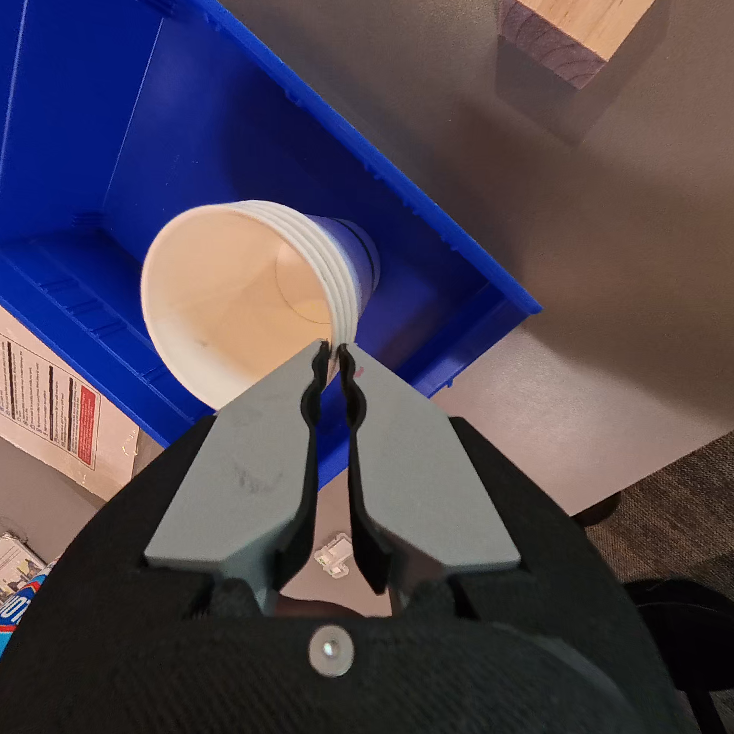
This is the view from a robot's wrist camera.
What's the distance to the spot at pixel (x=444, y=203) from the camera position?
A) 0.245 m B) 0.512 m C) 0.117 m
A
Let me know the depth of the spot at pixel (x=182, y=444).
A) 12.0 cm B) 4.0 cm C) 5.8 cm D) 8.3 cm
D
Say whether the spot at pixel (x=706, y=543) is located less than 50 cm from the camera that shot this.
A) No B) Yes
A
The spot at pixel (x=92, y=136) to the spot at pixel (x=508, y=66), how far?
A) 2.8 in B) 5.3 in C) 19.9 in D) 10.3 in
D
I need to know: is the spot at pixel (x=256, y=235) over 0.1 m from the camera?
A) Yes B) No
A
